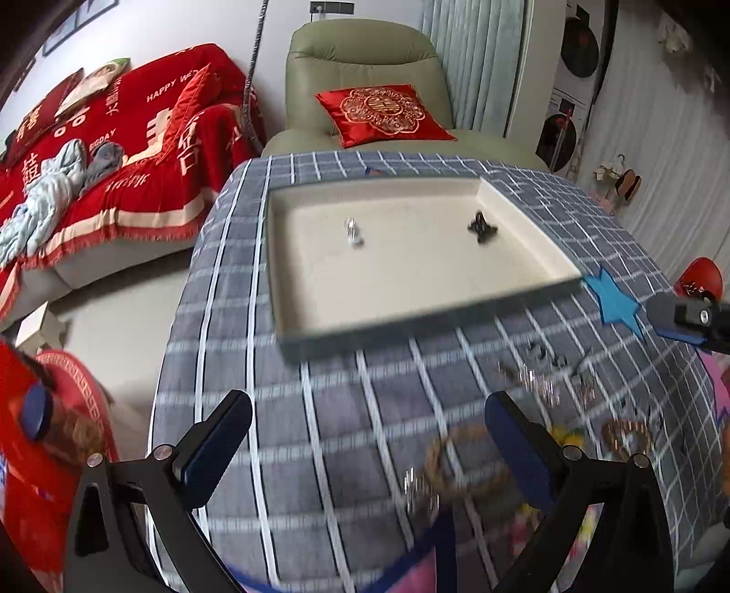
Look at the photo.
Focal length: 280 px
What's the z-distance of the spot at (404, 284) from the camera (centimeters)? about 23.6 cm
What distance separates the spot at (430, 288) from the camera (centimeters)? about 23.6 cm
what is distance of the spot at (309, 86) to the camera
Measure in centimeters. about 88.0 cm
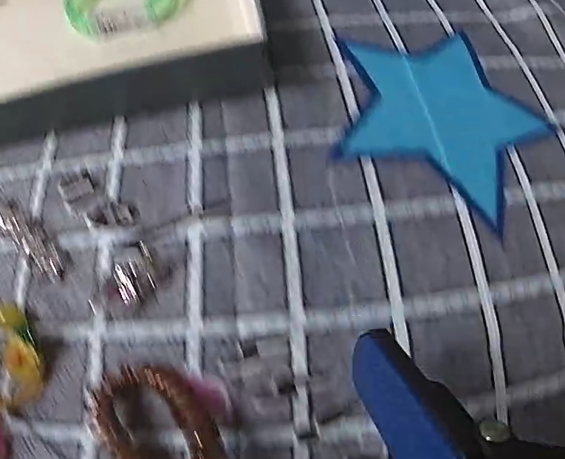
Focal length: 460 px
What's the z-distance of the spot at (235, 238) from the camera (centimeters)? about 18.7 cm
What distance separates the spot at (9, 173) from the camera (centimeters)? about 20.6 cm
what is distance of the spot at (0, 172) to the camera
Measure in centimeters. about 20.6 cm
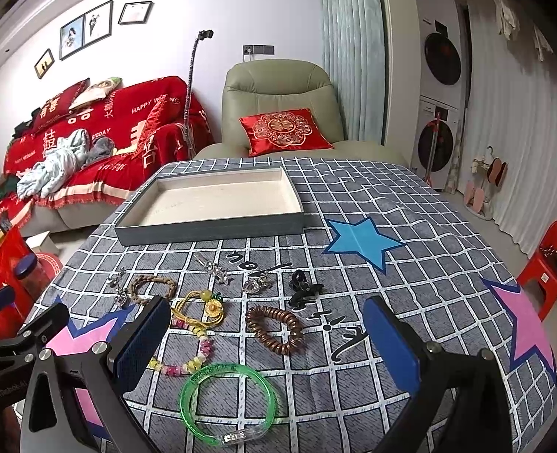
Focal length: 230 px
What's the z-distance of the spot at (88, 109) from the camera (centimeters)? about 119.4 cm
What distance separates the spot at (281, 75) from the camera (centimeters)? about 126.4 cm
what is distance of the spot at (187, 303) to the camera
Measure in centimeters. about 22.4 cm
